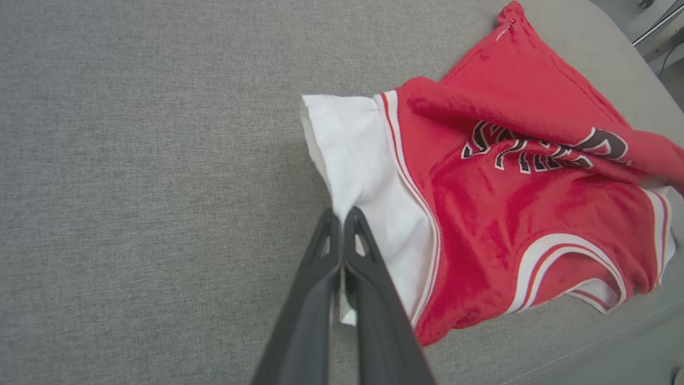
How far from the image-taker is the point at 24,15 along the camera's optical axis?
0.179 meters

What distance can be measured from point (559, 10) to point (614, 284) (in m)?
0.398

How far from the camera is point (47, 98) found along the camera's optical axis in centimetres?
16.4

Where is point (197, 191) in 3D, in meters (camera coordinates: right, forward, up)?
(-0.082, 0.172, 0.001)

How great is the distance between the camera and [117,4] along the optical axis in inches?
7.97

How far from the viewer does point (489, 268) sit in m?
0.194

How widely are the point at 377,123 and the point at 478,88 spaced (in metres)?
0.163

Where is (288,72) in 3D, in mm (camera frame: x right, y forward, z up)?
(-38, 222, 87)

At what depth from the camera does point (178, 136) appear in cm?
18.0

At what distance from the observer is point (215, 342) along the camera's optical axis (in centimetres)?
15.4

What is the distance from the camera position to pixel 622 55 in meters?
0.455

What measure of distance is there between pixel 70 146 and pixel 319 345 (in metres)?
0.181

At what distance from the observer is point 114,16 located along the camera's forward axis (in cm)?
19.8

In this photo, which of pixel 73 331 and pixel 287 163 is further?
pixel 287 163

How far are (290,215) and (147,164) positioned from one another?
0.085m

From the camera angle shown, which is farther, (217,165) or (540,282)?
(540,282)

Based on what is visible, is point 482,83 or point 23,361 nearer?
point 23,361
